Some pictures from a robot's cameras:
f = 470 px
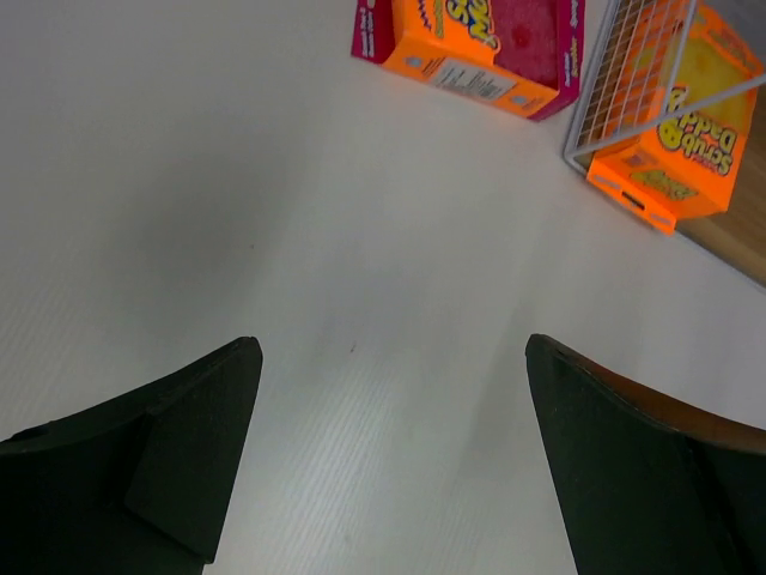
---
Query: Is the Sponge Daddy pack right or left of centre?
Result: right
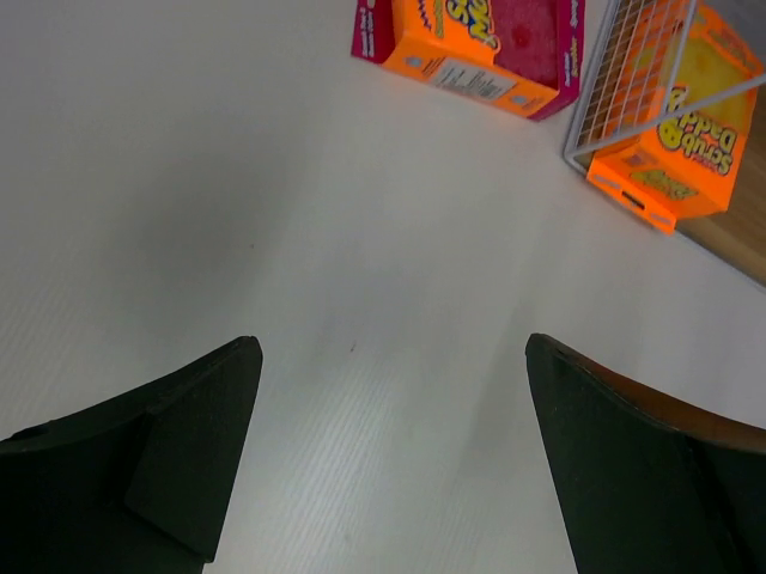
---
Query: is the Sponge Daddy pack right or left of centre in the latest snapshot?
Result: right
